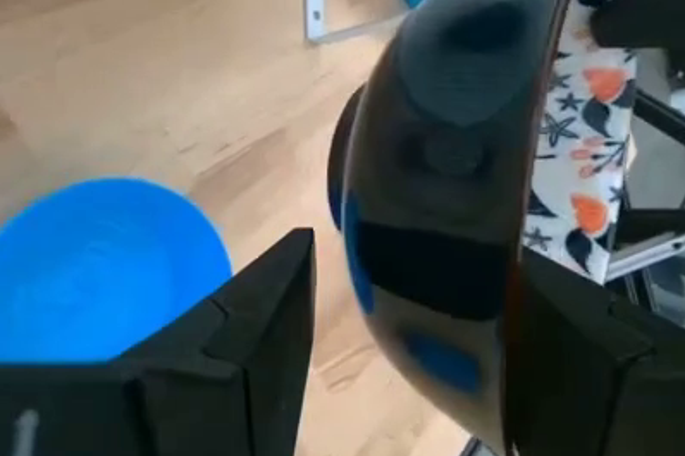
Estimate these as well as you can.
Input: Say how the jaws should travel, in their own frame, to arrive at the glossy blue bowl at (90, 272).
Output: Travel 13.6 centimetres to the left, 8.9 centimetres down and 14.0 centimetres forward.
